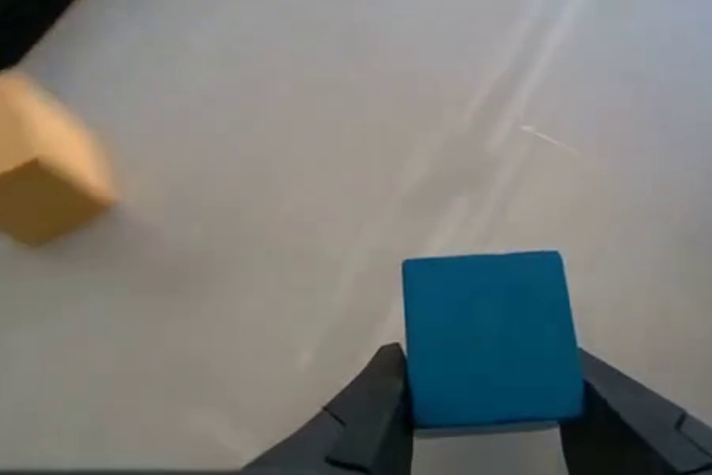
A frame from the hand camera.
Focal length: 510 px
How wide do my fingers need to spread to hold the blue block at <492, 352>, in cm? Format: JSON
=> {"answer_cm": 3.0}
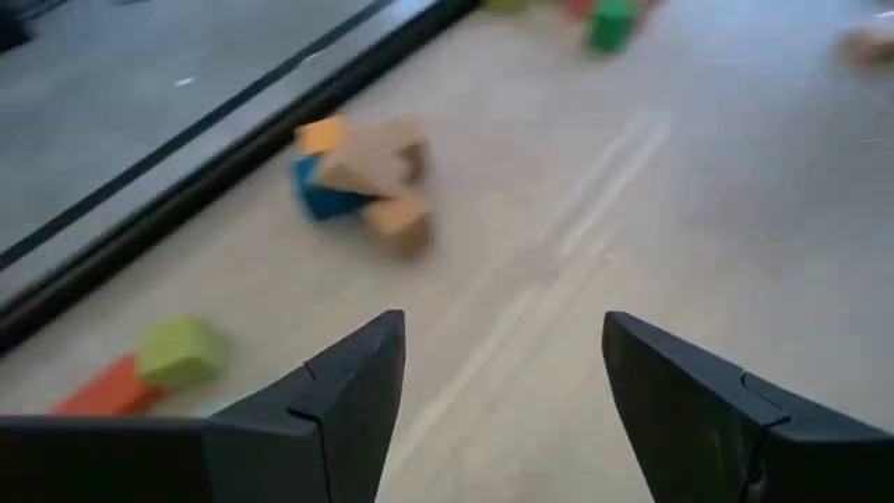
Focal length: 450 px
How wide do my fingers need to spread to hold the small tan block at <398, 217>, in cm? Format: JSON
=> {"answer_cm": 3.5}
